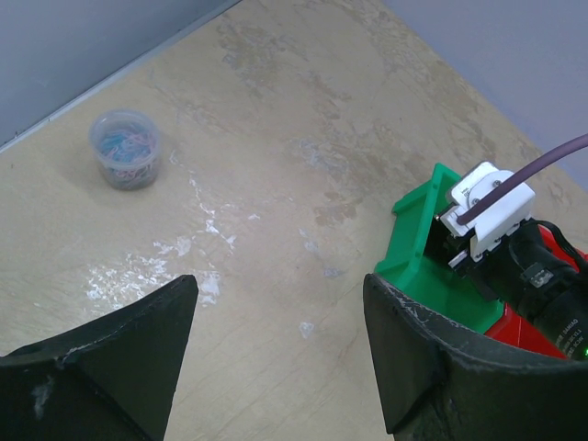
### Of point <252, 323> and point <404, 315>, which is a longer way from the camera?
Point <252, 323>.

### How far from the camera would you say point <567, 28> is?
498 millimetres.

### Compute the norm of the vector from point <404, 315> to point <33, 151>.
389 millimetres.

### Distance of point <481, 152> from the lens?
571 millimetres.

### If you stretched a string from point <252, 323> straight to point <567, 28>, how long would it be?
584 millimetres.

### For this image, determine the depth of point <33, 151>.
343 millimetres.

